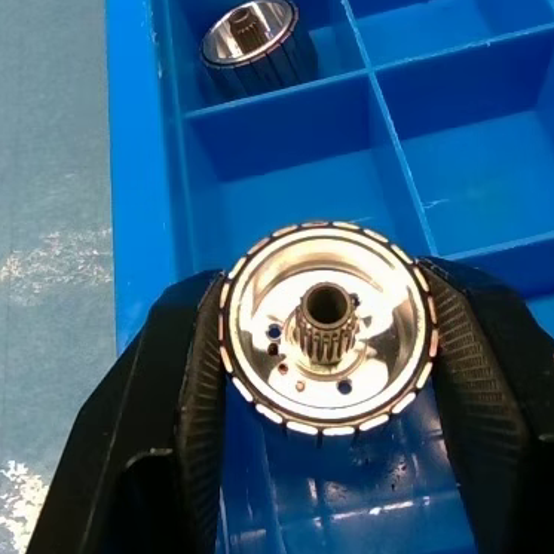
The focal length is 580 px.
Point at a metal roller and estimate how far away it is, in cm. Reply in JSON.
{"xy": [328, 314], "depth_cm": 9.7}
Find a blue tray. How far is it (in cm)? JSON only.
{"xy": [520, 109], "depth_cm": 16.3}
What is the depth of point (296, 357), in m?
0.10
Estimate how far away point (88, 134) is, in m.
0.21
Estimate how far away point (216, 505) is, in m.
0.08
